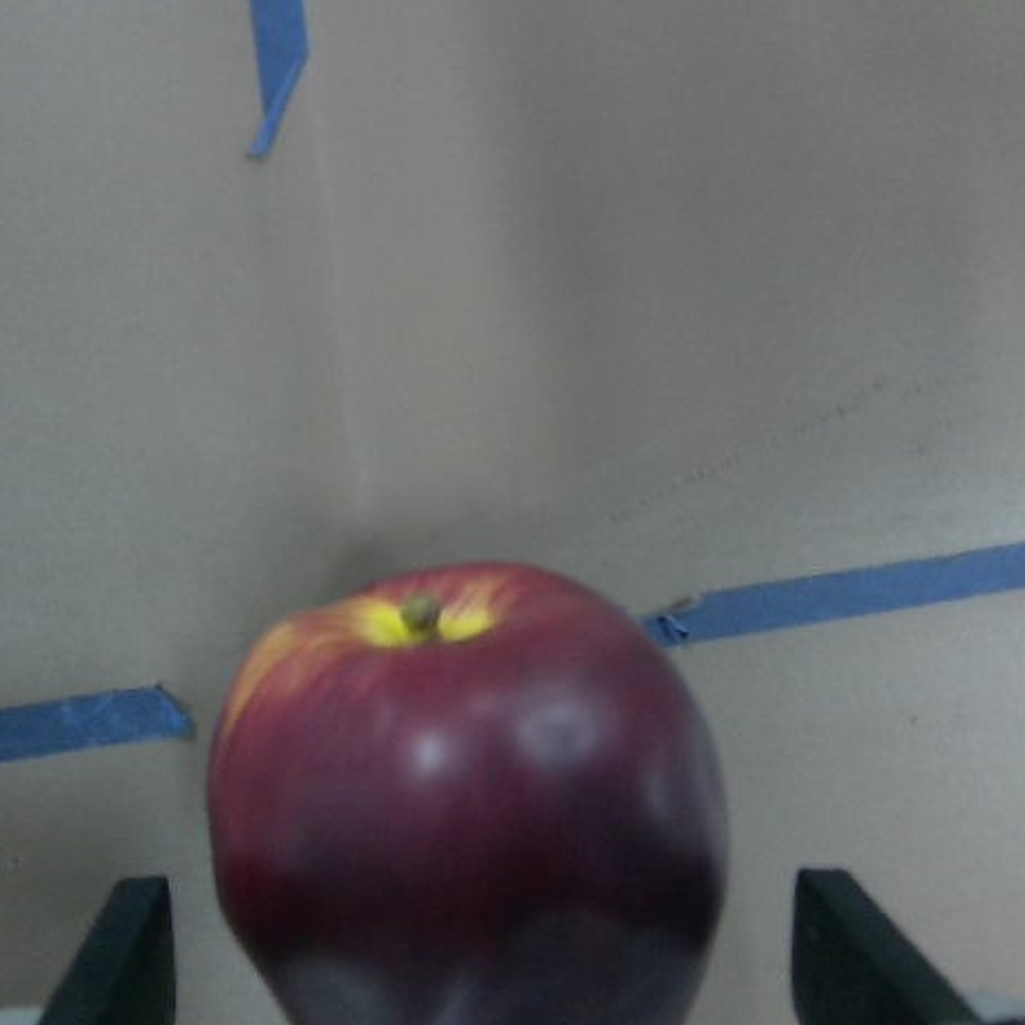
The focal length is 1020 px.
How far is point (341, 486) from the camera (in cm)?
19.5
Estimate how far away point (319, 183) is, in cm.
19.1
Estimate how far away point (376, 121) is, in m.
0.192
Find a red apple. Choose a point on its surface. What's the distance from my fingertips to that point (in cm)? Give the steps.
Where the fingertips would meet: at (475, 895), depth ≈ 16.0 cm
Red apple: at (466, 789), depth ≈ 15.4 cm
Forward = object depth - fingertip depth = 15.4 - 16.0 = -0.6 cm
Right of the fingertips ≈ -0.2 cm
Down from the fingertips ≈ -1.8 cm
Distance = sqrt(forward^2 + right^2 + down^2) = sqrt((-0.6)^2 + (-0.2)^2 + (-1.8)^2) = 1.9 cm
